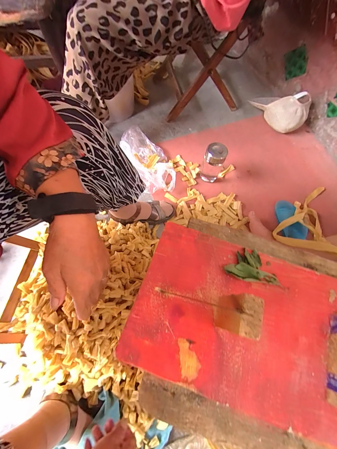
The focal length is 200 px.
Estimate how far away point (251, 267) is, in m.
0.238
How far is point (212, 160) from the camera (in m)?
0.721
